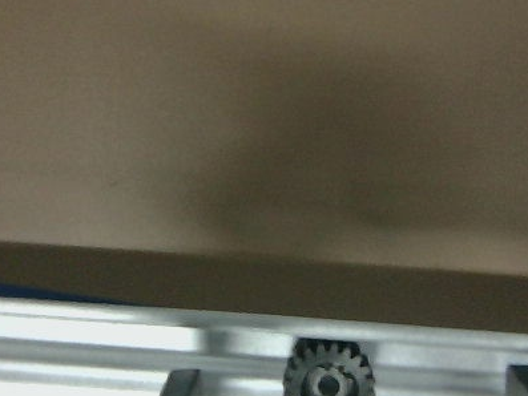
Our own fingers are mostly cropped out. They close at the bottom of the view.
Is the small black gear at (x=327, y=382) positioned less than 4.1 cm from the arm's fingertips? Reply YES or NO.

YES.

